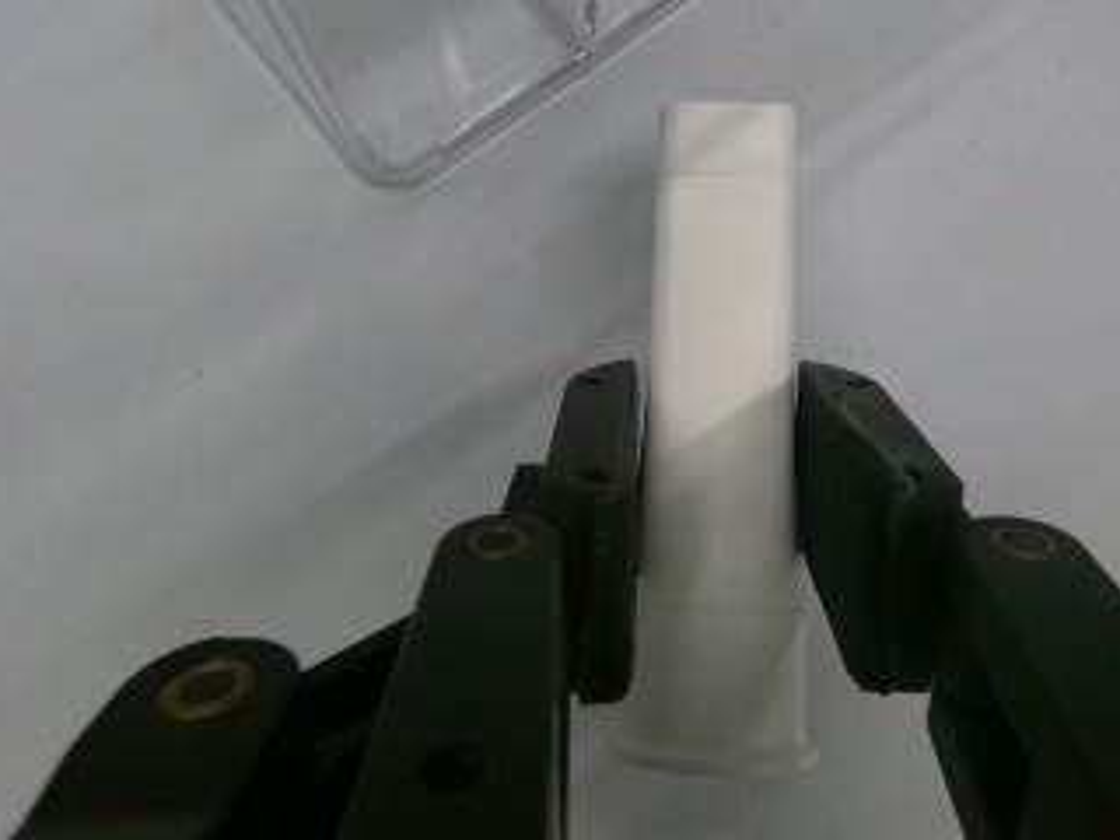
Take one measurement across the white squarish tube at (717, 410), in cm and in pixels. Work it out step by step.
True span ≈ 8.6 cm
Opposite edges: (717, 103), (717, 775)
Span in the image = 775 − 103 = 672 px
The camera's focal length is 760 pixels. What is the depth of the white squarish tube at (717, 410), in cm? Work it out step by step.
Depth = focal length × true span / span in the image = 760 × 8.6 / 672 = 9.7 cm
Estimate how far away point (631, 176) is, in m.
0.124
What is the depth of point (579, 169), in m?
0.123
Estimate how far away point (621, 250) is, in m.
0.123
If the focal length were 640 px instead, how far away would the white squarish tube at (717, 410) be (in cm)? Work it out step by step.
Depth = focal length × true span / span in the image = 640 × 8.6 / 672 = 8.2 cm
